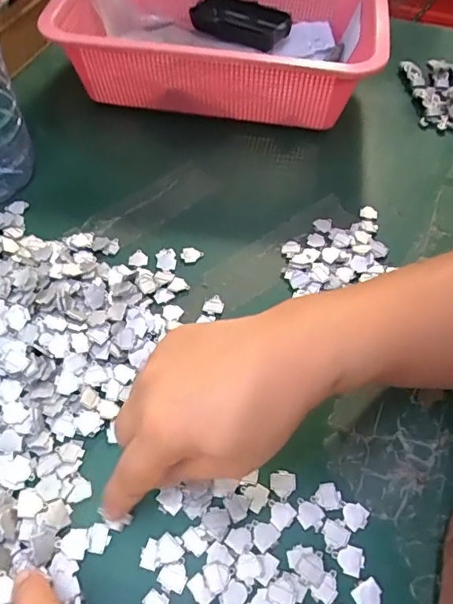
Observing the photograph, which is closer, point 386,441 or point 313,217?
point 386,441

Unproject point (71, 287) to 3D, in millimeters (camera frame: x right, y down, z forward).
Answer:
(-106, -10, 331)

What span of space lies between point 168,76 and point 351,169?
0.603 feet

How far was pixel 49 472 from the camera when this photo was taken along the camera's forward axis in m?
0.27

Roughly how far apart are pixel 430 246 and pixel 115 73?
310 millimetres

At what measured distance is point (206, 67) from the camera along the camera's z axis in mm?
407

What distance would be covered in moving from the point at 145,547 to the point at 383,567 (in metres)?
0.12

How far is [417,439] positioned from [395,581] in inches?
3.15

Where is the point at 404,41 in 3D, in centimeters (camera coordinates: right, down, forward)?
(20.8, -30.5, 56.7)

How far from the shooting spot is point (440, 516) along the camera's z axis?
10.64 inches

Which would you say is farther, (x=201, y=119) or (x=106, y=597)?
(x=201, y=119)

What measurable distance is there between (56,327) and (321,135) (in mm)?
314

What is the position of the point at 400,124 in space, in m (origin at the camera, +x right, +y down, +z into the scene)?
(0.169, -0.174, 0.474)

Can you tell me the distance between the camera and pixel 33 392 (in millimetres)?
294

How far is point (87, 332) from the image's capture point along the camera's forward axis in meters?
0.32

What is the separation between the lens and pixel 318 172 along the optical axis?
1.446 ft

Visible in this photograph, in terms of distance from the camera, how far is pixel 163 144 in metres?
0.45

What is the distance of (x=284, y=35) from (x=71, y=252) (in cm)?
32.0

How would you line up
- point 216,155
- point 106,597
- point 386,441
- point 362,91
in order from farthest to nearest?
point 362,91 > point 216,155 > point 386,441 > point 106,597

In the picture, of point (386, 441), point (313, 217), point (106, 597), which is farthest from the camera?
point (313, 217)

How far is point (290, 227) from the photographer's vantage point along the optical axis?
39.3cm

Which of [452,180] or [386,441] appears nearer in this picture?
[386,441]

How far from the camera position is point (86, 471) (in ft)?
0.91
